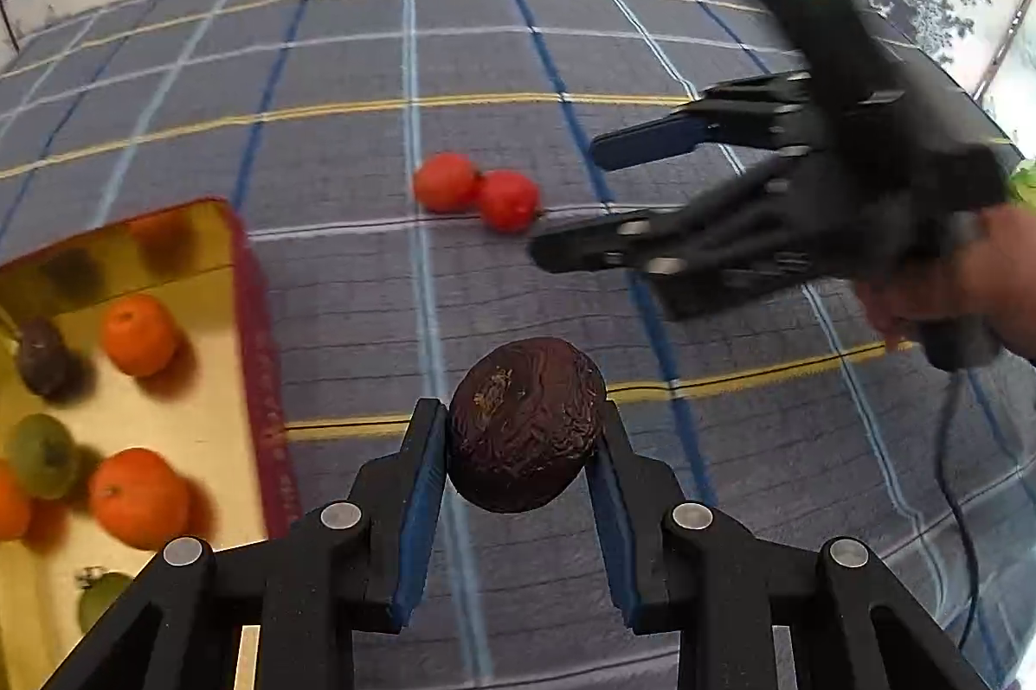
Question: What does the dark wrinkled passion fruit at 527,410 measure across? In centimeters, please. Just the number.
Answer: 3.0

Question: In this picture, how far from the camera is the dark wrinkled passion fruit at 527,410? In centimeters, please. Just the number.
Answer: 10.0

